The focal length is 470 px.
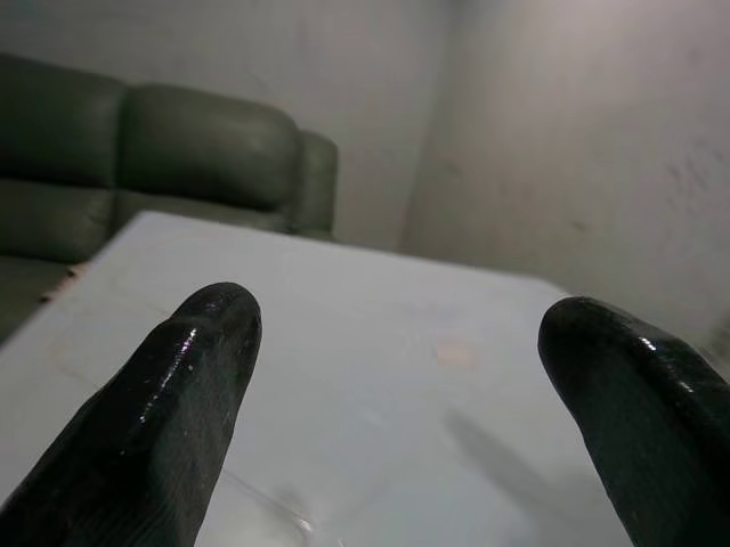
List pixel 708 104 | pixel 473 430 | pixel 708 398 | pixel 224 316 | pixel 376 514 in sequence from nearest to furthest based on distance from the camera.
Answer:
pixel 708 398
pixel 224 316
pixel 376 514
pixel 473 430
pixel 708 104

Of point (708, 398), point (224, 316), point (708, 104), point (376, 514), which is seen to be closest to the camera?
point (708, 398)

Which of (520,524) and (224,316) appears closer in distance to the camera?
(224,316)

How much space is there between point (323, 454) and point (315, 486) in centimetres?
2.9

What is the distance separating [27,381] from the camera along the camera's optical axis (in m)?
0.303

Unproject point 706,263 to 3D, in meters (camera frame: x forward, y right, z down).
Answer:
(0.800, 0.584, -0.012)

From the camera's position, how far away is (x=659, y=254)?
0.854m

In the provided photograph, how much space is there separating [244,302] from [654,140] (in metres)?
1.001

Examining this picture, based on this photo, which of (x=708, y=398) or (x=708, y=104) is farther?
(x=708, y=104)

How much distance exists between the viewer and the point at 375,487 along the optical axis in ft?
0.932

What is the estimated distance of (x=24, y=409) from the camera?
0.279m

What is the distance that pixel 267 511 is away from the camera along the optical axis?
0.814 ft

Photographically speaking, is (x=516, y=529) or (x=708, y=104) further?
(x=708, y=104)

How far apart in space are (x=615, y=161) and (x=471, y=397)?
74.9 cm

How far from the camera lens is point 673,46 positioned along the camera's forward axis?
0.867 m

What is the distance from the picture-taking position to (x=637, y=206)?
2.931ft

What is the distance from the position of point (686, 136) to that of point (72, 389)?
99.0cm

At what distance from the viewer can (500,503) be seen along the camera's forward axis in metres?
0.296

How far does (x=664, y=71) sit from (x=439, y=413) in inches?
33.92

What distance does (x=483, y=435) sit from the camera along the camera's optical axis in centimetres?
36.3

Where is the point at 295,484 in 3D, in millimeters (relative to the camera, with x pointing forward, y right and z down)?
(271, -44, 126)

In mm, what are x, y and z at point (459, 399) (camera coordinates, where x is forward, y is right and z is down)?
(410, 78, 114)
